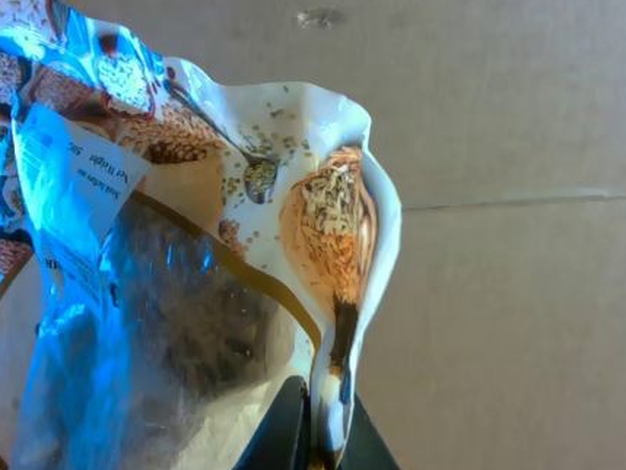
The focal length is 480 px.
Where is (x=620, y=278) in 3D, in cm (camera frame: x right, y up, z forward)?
(18.0, -2.5, 27.3)

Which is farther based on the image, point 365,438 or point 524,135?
point 524,135

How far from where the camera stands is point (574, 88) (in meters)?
0.22

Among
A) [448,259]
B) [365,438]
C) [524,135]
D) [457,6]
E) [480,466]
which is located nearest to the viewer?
[365,438]

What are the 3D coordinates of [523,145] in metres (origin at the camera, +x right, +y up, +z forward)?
(0.105, 0.045, 0.235)

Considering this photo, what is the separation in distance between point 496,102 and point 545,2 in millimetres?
46

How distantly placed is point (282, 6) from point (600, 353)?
10.99 inches

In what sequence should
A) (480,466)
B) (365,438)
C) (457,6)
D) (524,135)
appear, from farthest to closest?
(480,466)
(524,135)
(457,6)
(365,438)

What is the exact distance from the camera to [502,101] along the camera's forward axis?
0.23 metres

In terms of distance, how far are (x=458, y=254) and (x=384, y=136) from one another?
81 millimetres

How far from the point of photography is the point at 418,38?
213 mm

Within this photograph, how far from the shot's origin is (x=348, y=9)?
0.682ft

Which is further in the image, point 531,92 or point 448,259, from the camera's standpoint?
point 448,259

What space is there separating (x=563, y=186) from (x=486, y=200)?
4.1 cm

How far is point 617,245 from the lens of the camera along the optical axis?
0.862ft

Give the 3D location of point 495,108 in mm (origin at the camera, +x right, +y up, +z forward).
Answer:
(88, 61, 227)

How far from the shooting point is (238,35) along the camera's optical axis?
0.21 m

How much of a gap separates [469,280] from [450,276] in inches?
0.46

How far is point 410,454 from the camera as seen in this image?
0.34 m

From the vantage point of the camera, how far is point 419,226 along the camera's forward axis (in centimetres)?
25.6

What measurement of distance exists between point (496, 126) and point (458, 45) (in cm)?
4.4

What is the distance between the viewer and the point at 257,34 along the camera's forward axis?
213 millimetres

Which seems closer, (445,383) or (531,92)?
(531,92)
